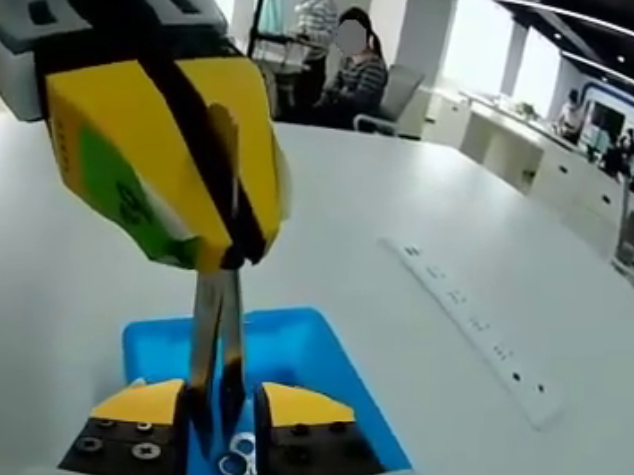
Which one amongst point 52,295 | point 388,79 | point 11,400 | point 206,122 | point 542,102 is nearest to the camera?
point 206,122

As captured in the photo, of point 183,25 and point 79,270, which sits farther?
point 79,270

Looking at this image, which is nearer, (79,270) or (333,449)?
(333,449)

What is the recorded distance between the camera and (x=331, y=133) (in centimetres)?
83.3

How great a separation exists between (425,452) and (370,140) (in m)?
0.743

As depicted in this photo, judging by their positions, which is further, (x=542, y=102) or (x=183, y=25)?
(x=542, y=102)

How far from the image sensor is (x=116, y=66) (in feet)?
0.210

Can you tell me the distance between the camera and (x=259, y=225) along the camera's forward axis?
0.065 meters

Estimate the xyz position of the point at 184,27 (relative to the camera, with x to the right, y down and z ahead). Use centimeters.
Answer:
(-3.4, -5.8, 8.8)

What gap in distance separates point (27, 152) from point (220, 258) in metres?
0.534

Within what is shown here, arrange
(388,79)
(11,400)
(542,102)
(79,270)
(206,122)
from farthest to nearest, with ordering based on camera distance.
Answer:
(542,102)
(388,79)
(79,270)
(11,400)
(206,122)

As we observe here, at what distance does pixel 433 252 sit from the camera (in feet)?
1.526

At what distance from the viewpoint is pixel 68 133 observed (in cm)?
6.0

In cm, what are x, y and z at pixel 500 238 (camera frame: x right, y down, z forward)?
(31.0, 0.6, 57.9)

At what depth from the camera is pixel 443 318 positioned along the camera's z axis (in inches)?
14.05

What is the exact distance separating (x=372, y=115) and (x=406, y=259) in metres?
1.920

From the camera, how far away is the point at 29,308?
0.216 meters

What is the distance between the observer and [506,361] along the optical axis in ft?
1.059

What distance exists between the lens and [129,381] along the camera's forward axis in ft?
0.520

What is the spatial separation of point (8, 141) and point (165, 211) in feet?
1.925

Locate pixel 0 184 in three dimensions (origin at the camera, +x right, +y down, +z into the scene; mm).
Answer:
(-366, -59, 326)

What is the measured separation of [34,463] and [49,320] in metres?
0.114

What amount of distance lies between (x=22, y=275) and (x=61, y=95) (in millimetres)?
268
